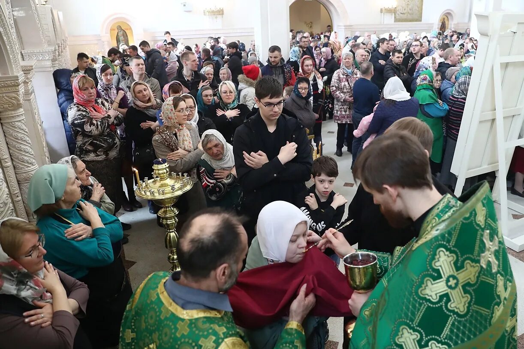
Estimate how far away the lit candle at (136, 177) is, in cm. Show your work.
Opposite edges: (134, 167), (138, 185)
Real span ≈ 15.3 cm
Span in pixels = √((138 − 134)² + (185 − 167)²) = 18 px
Focal length ≈ 370 px
Distance = focal length × real span ÷ span in pixels = 370 × 15.3 ÷ 18 = 314.5 cm
